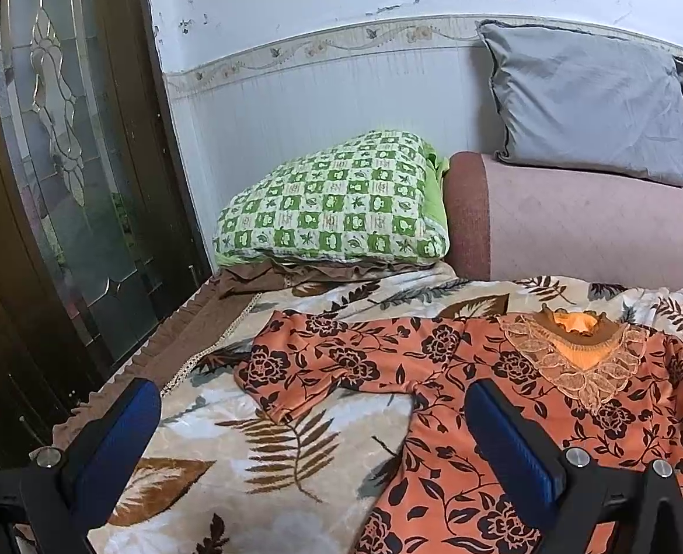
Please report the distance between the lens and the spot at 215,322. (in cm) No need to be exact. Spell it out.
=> Sixty-four centimetres
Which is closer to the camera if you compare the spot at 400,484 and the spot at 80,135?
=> The spot at 400,484
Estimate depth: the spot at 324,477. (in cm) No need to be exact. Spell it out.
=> Thirty-five centimetres
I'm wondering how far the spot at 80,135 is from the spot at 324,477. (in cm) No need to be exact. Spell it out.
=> One hundred centimetres
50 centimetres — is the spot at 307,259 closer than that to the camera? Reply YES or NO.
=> NO
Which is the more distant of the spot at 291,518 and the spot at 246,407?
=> The spot at 246,407
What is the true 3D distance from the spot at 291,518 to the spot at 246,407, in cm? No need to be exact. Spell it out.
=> Nineteen centimetres
